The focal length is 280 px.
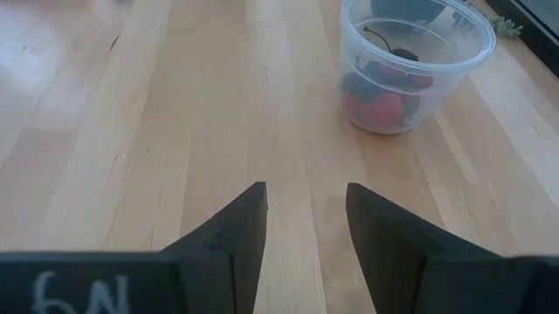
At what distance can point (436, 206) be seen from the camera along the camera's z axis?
0.21 m

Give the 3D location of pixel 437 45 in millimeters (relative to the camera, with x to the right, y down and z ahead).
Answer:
(138, -98, 247)

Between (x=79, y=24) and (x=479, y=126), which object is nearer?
(x=479, y=126)

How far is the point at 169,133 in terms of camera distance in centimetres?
23.9

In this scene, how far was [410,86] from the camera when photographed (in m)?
0.20

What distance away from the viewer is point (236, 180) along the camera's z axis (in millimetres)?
216

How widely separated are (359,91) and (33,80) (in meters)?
0.30

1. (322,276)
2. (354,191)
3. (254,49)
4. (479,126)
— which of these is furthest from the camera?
(254,49)

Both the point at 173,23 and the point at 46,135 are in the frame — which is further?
the point at 173,23

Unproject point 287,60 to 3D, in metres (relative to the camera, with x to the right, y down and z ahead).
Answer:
(0.010, -0.102, 0.299)

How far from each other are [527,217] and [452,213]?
5.6 centimetres

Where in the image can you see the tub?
(418,61)

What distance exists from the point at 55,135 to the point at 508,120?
39.8 cm

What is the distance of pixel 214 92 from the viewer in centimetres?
26.8

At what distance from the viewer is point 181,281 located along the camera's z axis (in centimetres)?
3.7

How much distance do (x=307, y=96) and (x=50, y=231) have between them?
22.4 centimetres

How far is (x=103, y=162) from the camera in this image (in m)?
0.22

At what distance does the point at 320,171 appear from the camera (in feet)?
0.73
